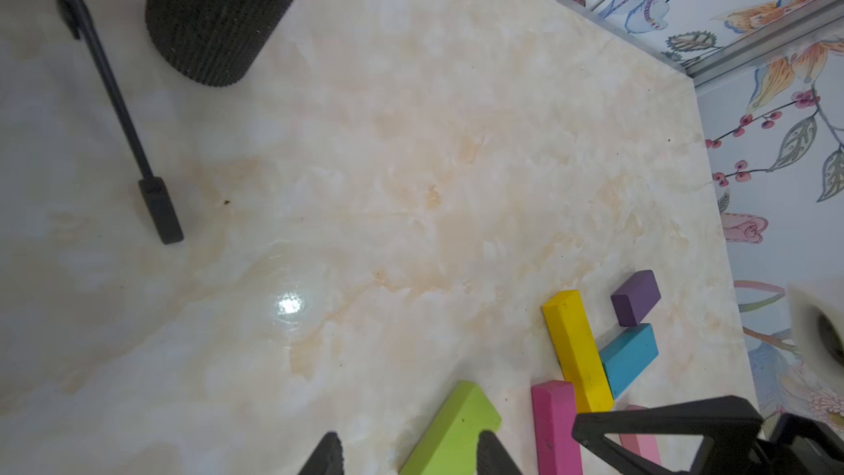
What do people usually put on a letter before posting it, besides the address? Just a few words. A postage stamp
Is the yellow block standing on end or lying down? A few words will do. Lying down
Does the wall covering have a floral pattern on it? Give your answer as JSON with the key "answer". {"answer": "yes"}
teleop here, will the purple block at (635, 297) fit between the pads at 4.8 centimeters open? Write 1 for yes and 0 for no. 1
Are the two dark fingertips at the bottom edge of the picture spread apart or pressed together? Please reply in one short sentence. The gripper is open, with its fingertips spread apart.
Estimate the distance between the camera and the lime block at (447, 453). Give it in cm. A rough figure will do. Reply in plain English. The depth at the lime block at (447, 453) is 17 centimeters.
